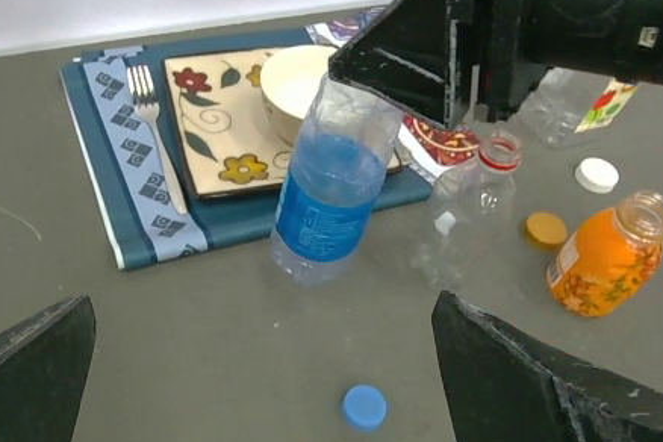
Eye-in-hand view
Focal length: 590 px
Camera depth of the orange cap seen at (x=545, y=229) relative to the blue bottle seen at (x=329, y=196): farther.
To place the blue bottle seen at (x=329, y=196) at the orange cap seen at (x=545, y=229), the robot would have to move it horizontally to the right in the image.
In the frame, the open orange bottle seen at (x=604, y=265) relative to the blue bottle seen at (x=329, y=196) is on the right.
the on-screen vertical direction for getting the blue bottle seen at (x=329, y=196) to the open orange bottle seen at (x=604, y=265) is down
